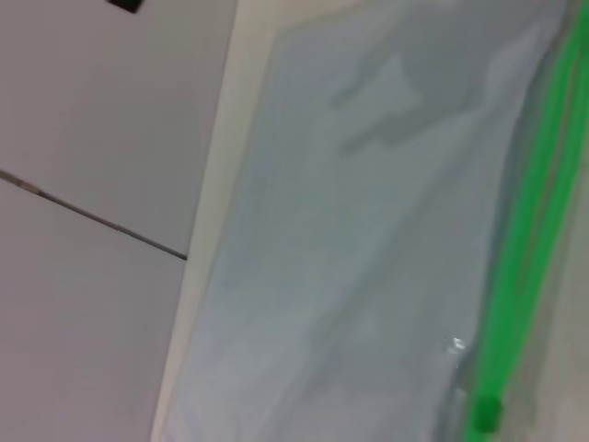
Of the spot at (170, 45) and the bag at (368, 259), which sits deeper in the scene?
The spot at (170, 45).
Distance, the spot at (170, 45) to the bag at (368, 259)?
Around 238 millimeters.
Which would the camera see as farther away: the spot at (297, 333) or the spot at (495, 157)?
The spot at (297, 333).
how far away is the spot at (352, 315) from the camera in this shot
Around 311 millimeters.
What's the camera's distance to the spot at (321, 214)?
Around 356 millimeters.
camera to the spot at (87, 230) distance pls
Around 368 millimeters.
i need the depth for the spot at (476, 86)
Around 309 millimeters.
